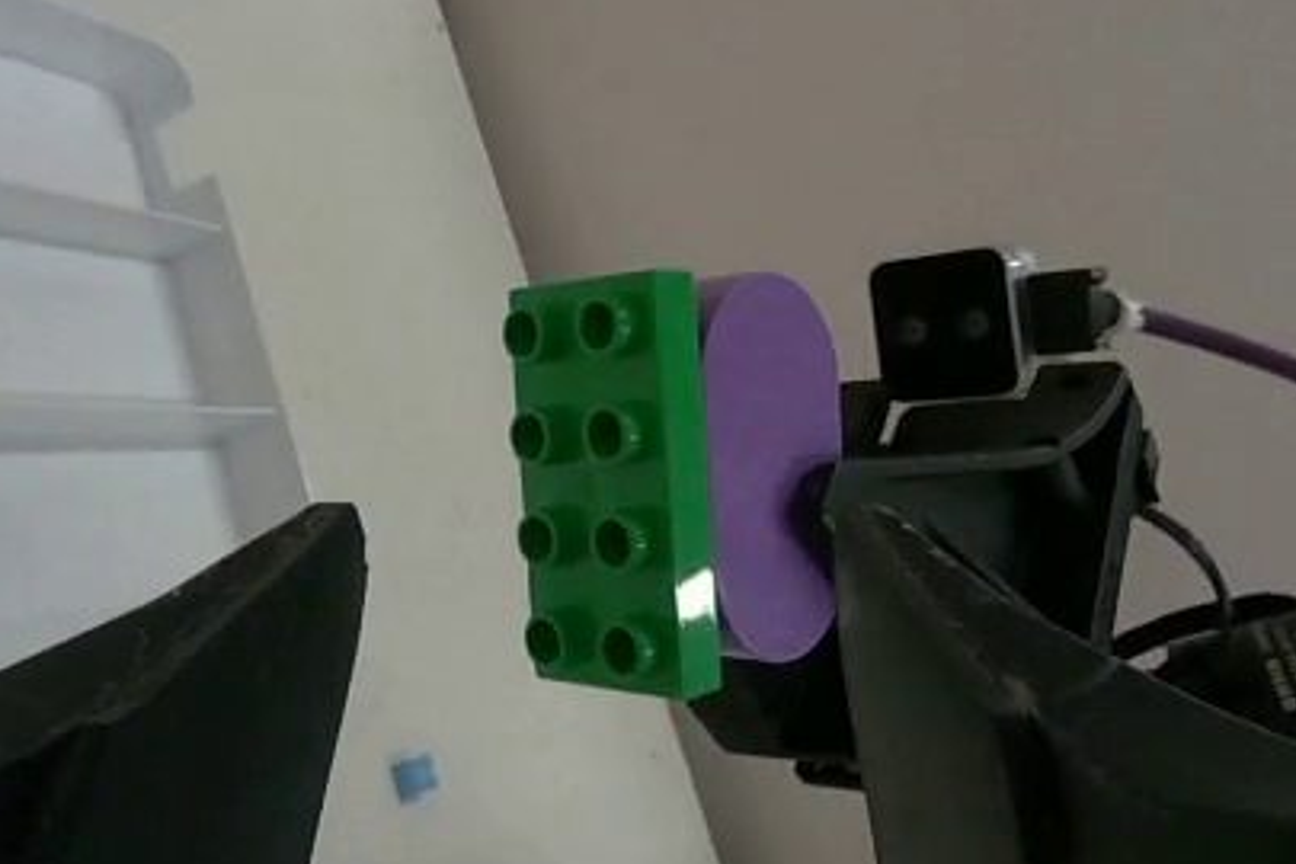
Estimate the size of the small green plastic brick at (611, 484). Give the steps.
Actual span ≈ 6.0 cm
Endpoints: (598, 279), (625, 688)
Span in pixels = √((625 − 598)² + (688 − 279)²) = 410 px
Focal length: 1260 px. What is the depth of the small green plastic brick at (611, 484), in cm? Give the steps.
Depth = focal length × actual span / span in pixels = 1260 × 6.0 / 410 = 18.4 cm
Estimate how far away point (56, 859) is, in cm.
7.2
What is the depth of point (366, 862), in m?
0.497
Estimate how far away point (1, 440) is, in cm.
40.3
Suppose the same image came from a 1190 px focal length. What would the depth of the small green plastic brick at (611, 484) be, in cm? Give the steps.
Depth = focal length × actual span / span in pixels = 1190 × 6.0 / 410 = 17.4 cm
